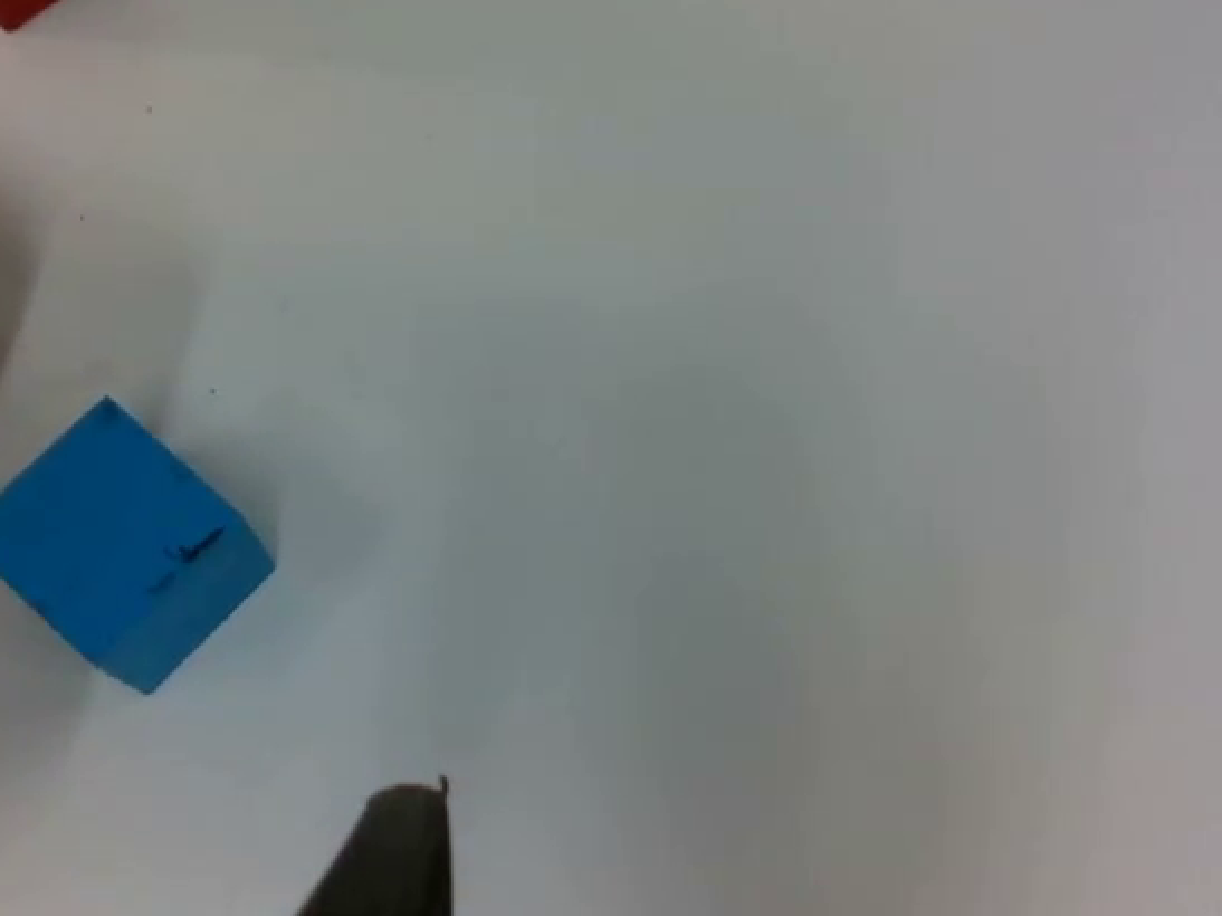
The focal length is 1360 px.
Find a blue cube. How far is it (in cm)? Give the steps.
Pixel: (121, 539)
Edges: (36, 461), (209, 635)
Size in the image = √((209 - 36)² + (635 - 461)²) = 245 px
Physical size ≈ 6.4 cm
Depth = focal length × physical size / size in the image = 1360 × 6.4 / 245 = 35.5 cm
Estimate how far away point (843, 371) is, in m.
0.390
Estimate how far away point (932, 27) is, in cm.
42.6
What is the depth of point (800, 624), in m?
0.367
